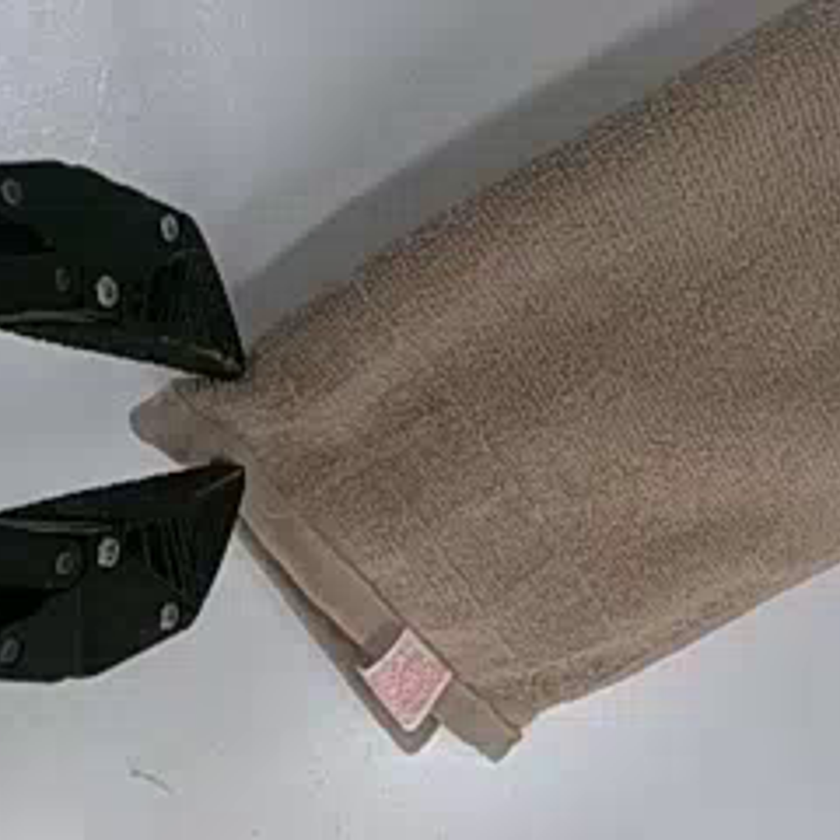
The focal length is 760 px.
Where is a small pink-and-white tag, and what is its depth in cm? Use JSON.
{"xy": [404, 680], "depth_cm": 25.1}
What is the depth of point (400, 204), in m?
0.197
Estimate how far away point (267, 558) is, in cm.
23.4
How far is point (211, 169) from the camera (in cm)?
18.9
